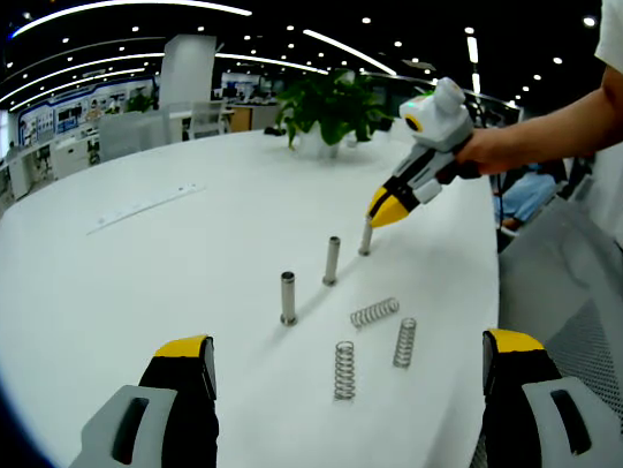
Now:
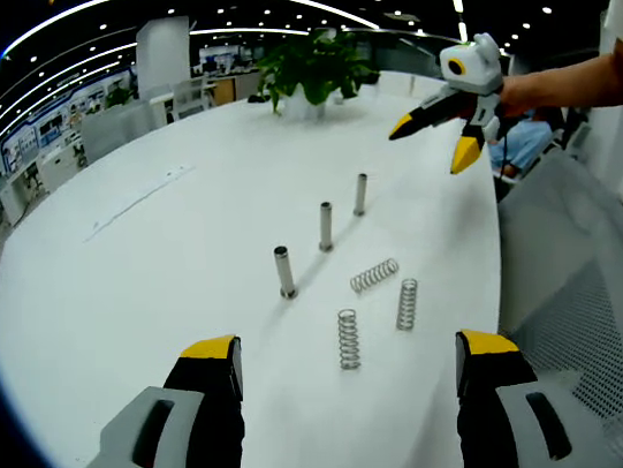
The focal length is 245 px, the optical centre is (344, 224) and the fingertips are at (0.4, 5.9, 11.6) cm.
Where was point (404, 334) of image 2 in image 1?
[400, 371]
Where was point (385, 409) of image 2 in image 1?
[377, 441]
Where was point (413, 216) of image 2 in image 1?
[417, 259]
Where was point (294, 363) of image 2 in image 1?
[287, 388]
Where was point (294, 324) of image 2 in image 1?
[291, 350]
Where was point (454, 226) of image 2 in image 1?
[455, 272]
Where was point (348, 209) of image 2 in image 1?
[354, 247]
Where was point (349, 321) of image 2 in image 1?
[347, 353]
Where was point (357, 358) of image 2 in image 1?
[352, 389]
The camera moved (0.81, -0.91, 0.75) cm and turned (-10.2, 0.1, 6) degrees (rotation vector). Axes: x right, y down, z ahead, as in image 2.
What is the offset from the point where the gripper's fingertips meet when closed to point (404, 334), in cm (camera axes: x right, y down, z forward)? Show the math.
Match in image 1: (400, 371)
Lens distortion: too large to triangulate
Estimated depth ≈ 19.9 cm
Right of the camera ≈ 5.4 cm
Down from the camera ≈ 9.9 cm
Offset = (right, down, depth) - fingertips = (5.4, 9.9, 19.9) - (0.4, 5.9, 11.6) = (5.0, 4.0, 8.3) cm
Between the fingers? no
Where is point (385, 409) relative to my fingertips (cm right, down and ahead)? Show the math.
Match in image 1: (377, 441)
Lens distortion: too large to triangulate
Estimated depth ≈ 14.5 cm
Right of the camera ≈ 3.1 cm
Down from the camera ≈ 14.1 cm
Offset = (right, down, depth) - fingertips = (3.1, 14.1, 14.5) - (0.4, 5.9, 11.6) = (2.7, 8.2, 2.9) cm
Between the fingers? no
